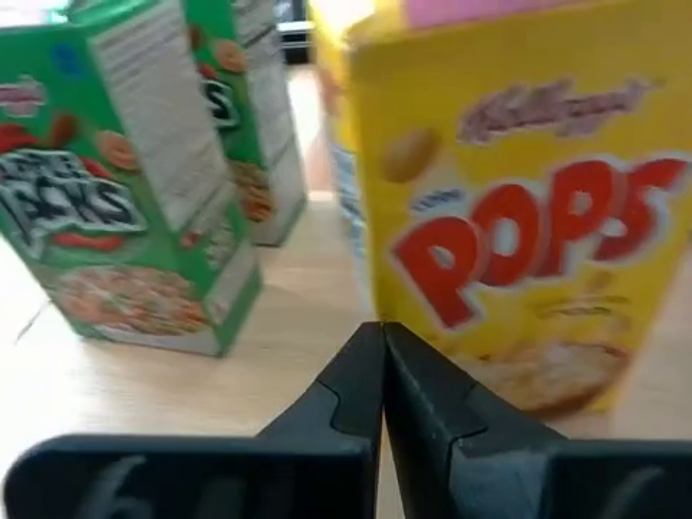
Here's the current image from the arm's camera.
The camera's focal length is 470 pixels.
1. What distance separates the spot at (554, 253) from the camera? No need to be exact. Answer in a sentence.
The depth is 94 mm.
2. Find out if the spot at (294, 420) is farther than 100 mm from the camera
No
3. So how far away from us is the spot at (411, 264) in this picture? No need to be exact. Tell me briefly.
Estimated at 95 mm.
4. Estimate the distance from the camera to the spot at (388, 175). No need to be exact. Tell me briefly.
Close to 81 mm.
5. Calculate the distance from the spot at (616, 351) to the spot at (554, 253). No need to be exact. Tell me briefly.
roughly 44 mm
6. Estimate the distance that separates the spot at (597, 345) and the spot at (294, 420). No need to be exact. Tell me briefly.
Roughly 89 mm in a straight line.
